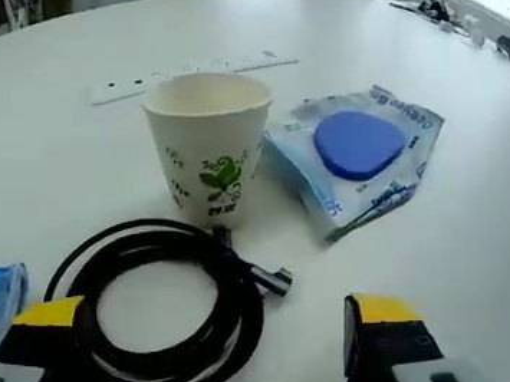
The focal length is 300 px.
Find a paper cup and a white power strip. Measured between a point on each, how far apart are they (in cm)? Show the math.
Paper cup: at (206, 117), depth ≈ 13.7 cm
White power strip: at (114, 91), depth ≈ 33.5 cm
Gap across the image ≈ 13.5 cm
Depth gap = 33.5 − 13.7 = 19.8 cm
Total distance = √(gap across the image² + depth gap²) = √(13.5² + 19.8²) = 24.0 cm
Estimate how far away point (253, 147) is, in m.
0.161
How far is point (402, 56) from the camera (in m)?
0.485
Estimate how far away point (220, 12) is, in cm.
62.4
